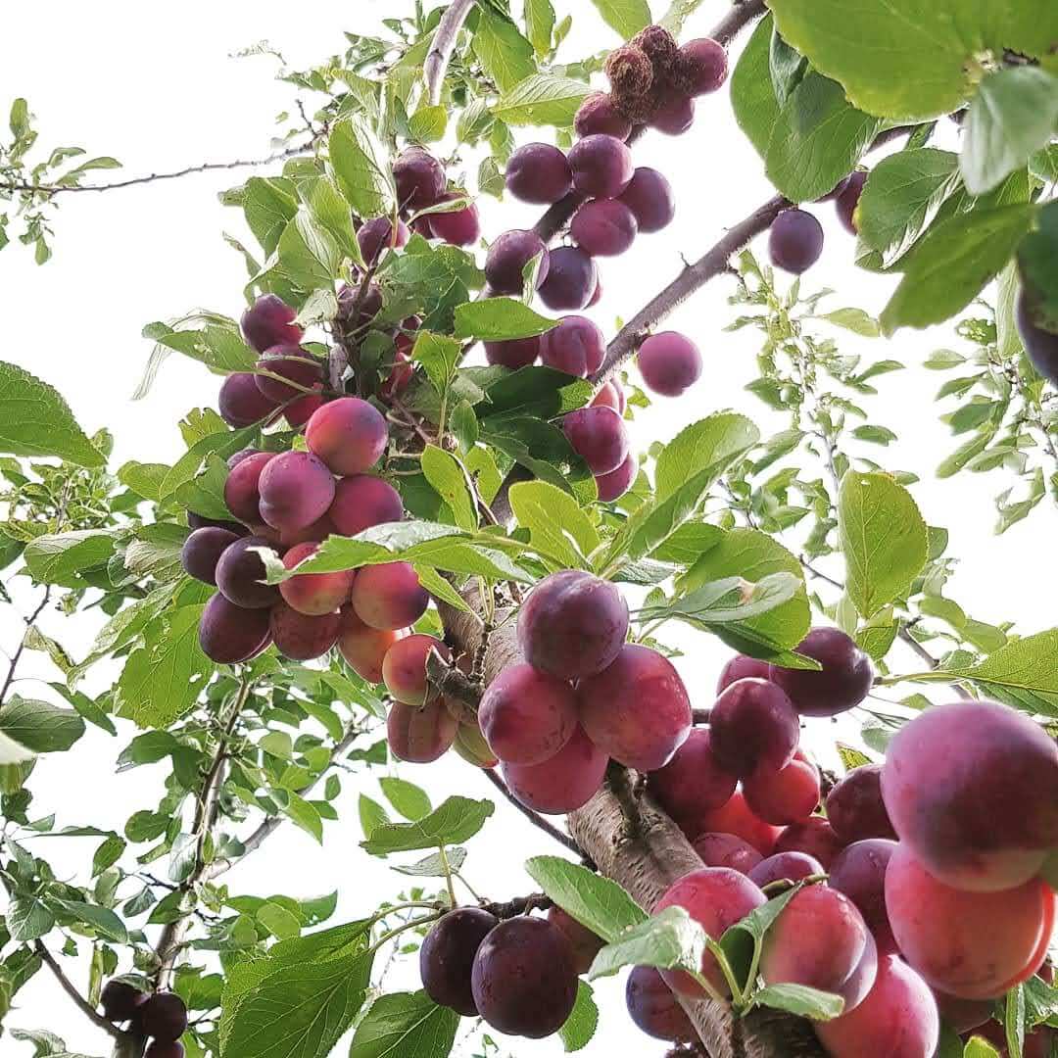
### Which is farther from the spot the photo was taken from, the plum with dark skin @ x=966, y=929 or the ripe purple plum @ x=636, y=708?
The ripe purple plum

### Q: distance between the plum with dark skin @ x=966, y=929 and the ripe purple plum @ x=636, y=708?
116mm

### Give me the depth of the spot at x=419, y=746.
566mm

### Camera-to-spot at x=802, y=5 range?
322mm

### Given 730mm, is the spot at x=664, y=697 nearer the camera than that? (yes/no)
Yes

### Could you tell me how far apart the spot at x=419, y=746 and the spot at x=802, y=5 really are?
334mm

